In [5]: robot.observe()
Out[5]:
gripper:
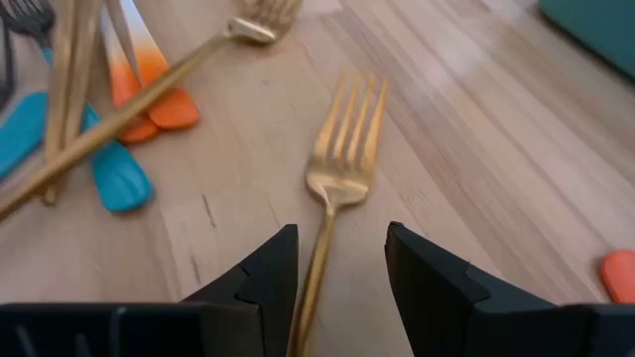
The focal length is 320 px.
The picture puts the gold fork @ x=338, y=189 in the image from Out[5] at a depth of 0.13 m.
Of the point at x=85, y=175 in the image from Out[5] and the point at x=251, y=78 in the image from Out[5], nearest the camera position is the point at x=85, y=175 in the image from Out[5].
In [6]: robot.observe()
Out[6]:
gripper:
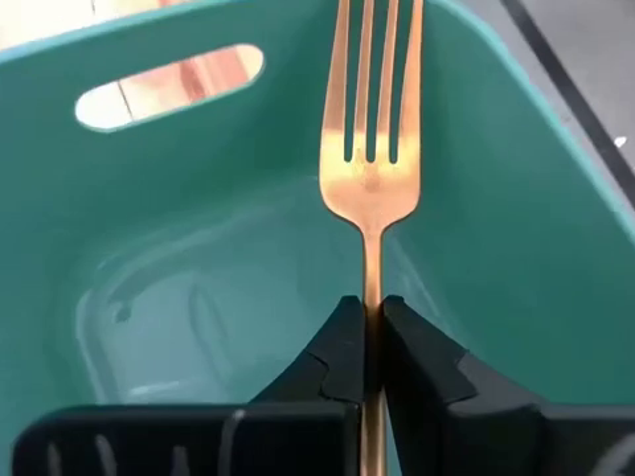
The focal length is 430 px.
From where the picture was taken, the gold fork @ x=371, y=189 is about 0.12 m away.
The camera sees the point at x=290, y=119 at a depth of 0.15 m.
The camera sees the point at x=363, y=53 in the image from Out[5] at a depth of 0.18 m.
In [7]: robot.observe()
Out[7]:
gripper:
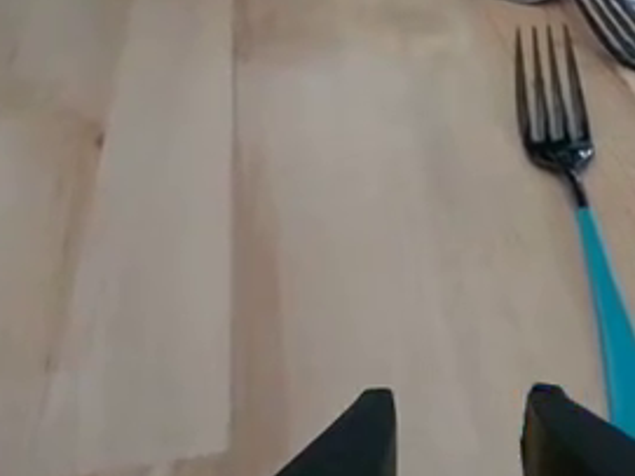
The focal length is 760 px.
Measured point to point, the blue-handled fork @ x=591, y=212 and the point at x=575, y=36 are 0.10 m apart.
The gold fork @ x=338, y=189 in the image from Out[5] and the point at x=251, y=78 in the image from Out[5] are 0.07 m apart.
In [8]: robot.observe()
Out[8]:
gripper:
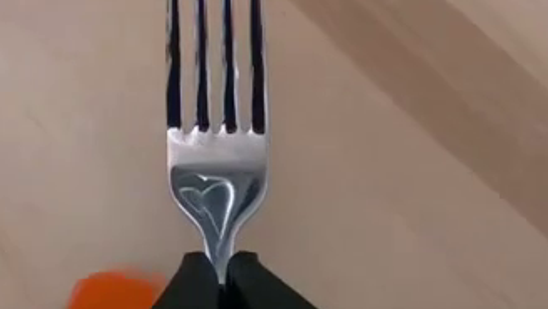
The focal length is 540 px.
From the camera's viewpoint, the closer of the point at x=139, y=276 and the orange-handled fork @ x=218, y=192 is the orange-handled fork @ x=218, y=192.
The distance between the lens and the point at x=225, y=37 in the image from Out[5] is 0.17 m.
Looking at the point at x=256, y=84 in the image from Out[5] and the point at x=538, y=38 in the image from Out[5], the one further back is the point at x=538, y=38 in the image from Out[5].
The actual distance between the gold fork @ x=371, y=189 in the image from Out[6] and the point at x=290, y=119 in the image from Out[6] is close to 0.05 m.
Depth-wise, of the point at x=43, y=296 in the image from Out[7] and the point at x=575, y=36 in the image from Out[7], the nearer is the point at x=43, y=296 in the image from Out[7].
